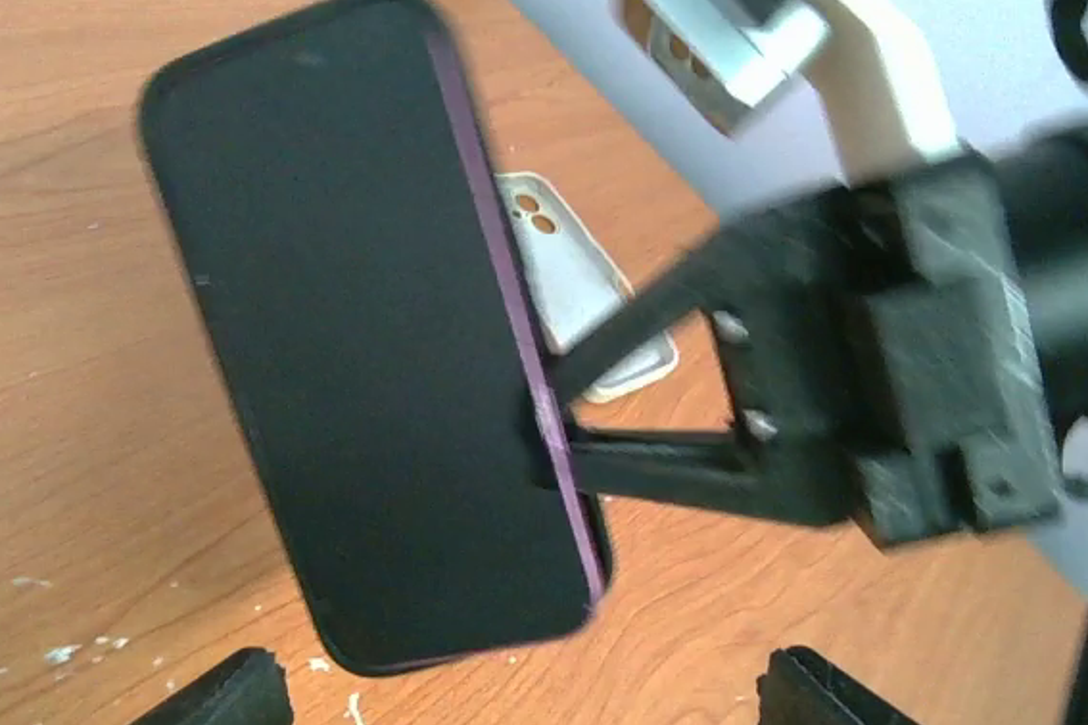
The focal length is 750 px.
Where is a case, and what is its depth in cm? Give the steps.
Pixel: (367, 321)
Endpoints: (273, 22), (491, 647)
Size in pixels = √((491 - 273)² + (647 - 22)²) = 662 px
Actual size ≈ 14.5 cm
Depth = focal length · actual size / size in pixels = 750 · 14.5 / 662 = 16.4 cm
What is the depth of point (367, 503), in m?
0.176
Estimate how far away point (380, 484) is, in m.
0.174
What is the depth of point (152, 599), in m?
0.247
